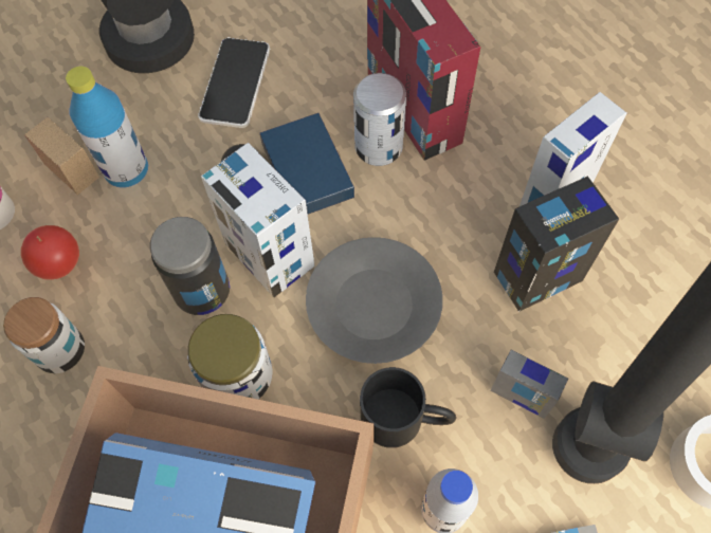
[INFO] the spot at x=111, y=170 depth: 103.5 centimeters.
[INFO] the spot at x=174, y=457 distance from viewpoint: 75.1 centimeters.
[INFO] distance camera to the box at x=529, y=384: 86.4 centimeters.
[INFO] the jar at x=230, y=356 z-depth: 86.0 centimeters.
[INFO] the plate at x=374, y=300 depth (from camera): 99.1 centimeters.
